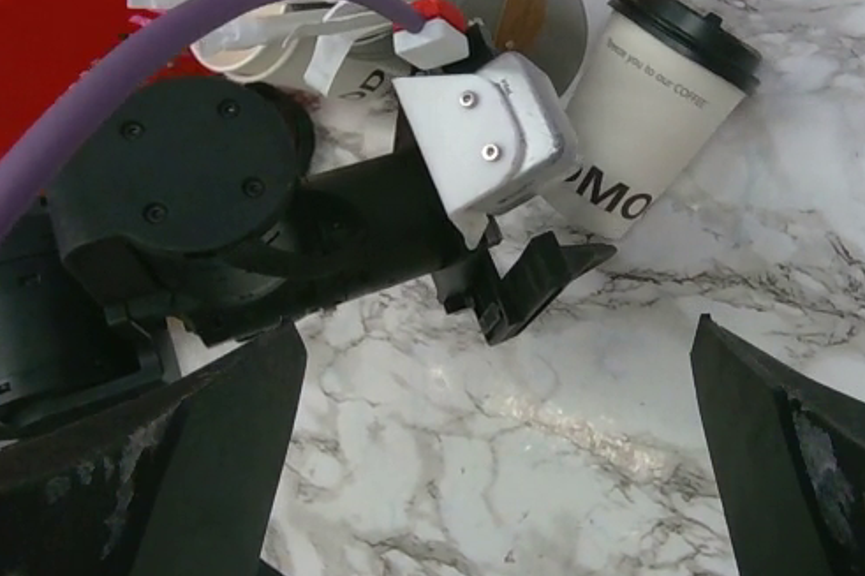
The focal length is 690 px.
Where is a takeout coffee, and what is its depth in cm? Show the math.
Position in the image: (657, 113)
Opposite edges: (588, 71), (691, 159)
Apparent span = √((691 - 588)² + (159 - 71)²) = 135 px
True span ≈ 7.0 cm
Depth = focal length · true span / apparent span = 690 · 7.0 / 135 = 35.8 cm
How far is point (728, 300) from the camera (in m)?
0.392
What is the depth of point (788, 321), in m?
0.377
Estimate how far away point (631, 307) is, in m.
0.417
